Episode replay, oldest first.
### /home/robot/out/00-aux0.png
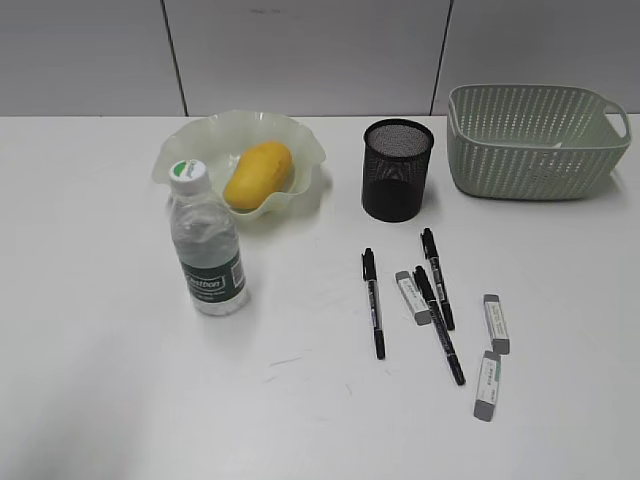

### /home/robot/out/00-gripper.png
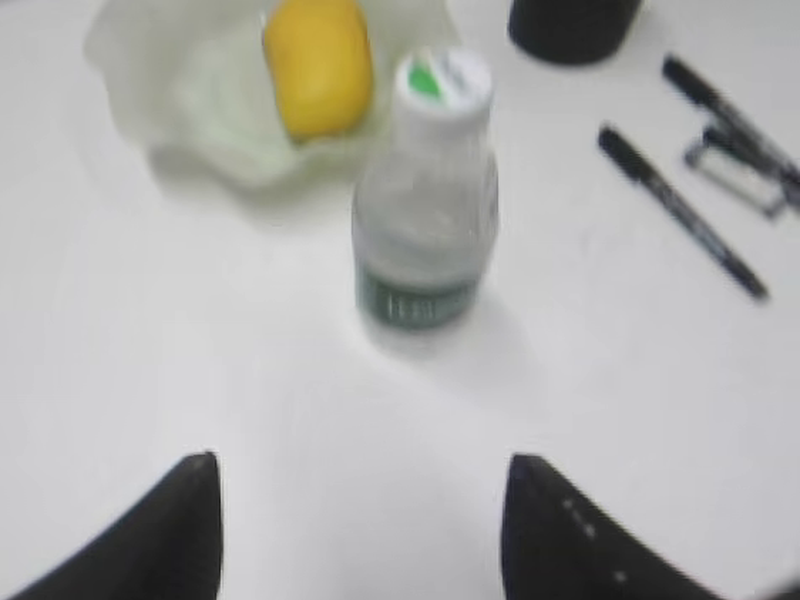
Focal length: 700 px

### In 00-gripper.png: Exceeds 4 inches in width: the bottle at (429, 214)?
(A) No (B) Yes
A

